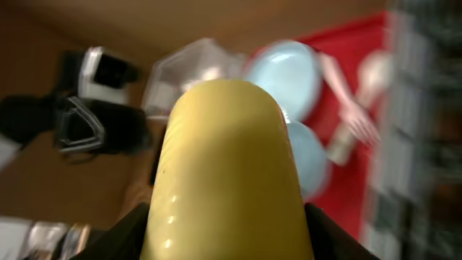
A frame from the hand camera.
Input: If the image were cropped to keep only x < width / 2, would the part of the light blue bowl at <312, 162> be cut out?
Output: yes
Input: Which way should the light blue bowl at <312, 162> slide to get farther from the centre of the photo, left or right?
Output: right
